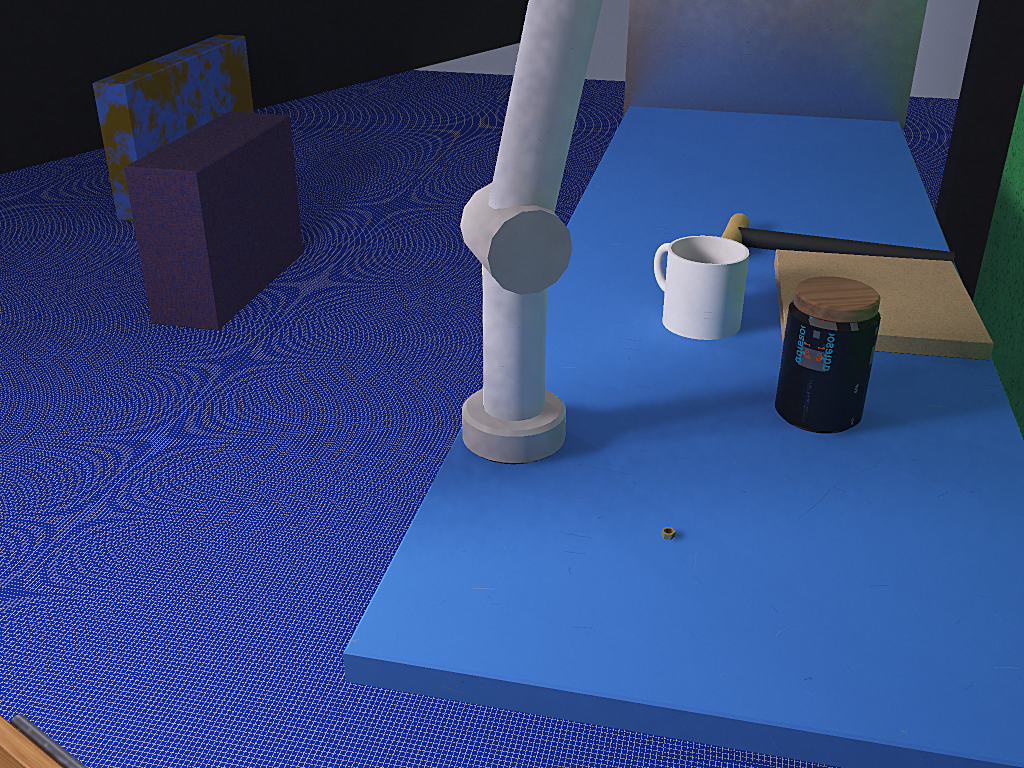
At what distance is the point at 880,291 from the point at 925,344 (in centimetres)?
12.3

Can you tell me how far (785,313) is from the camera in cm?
115.4

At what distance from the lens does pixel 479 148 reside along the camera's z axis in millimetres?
4430

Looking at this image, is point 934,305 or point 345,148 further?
point 345,148

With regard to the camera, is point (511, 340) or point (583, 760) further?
point (583, 760)

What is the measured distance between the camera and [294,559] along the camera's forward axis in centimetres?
197.5

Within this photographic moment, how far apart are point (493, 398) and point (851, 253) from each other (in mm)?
643

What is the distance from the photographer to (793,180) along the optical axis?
1.65 meters

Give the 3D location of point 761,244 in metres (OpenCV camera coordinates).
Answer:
(0.328, -0.183, 1.370)

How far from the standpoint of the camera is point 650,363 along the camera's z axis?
109.2 cm

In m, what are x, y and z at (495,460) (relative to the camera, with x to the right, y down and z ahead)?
(-0.015, 0.067, 0.918)

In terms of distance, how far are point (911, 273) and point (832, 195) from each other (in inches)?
14.14

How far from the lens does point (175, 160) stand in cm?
272.0

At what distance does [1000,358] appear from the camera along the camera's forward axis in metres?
1.86

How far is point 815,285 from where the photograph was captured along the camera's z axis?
0.95 meters

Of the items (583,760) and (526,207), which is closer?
(526,207)

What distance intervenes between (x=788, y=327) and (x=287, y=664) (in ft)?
3.69
